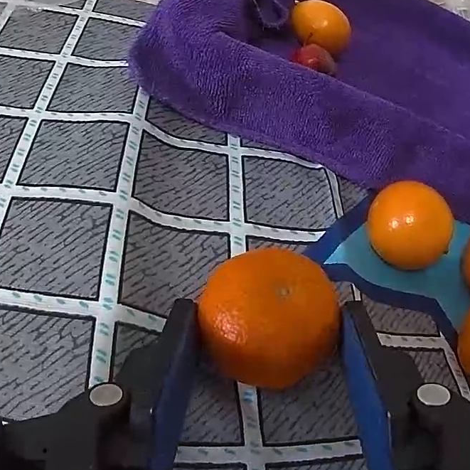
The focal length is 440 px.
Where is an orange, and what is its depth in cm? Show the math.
Pixel: (269, 305)
Edge pixels: (207, 350), (331, 284)
Size in the image = √((331 - 207)² + (350 - 284)²) = 140 px
True size ≈ 3.7 cm
Depth = focal length · true size / size in the image = 440 · 3.7 / 140 = 11.6 cm
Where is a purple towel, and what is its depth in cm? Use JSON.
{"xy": [431, 99], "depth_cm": 26.4}
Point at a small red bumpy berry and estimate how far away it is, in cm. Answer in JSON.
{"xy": [320, 55], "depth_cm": 21.0}
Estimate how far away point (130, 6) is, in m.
0.218
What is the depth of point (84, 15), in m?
0.199
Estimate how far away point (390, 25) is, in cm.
32.0
